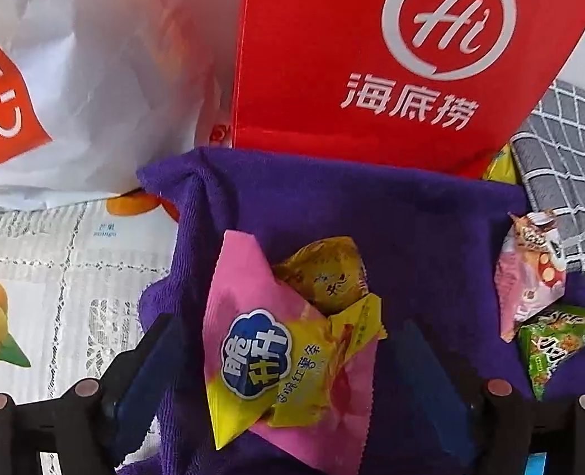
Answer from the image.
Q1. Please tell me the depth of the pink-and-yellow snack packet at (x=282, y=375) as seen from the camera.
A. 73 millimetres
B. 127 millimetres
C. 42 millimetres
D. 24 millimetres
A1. B

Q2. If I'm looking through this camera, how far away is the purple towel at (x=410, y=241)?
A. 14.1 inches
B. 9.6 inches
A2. B

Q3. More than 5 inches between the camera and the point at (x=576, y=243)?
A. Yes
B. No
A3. A

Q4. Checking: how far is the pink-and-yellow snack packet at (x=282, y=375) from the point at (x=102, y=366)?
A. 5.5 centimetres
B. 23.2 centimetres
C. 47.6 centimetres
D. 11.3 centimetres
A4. D

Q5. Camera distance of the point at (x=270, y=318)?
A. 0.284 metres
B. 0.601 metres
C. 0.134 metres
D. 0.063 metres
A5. C

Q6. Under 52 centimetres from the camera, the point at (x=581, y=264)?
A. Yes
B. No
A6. A

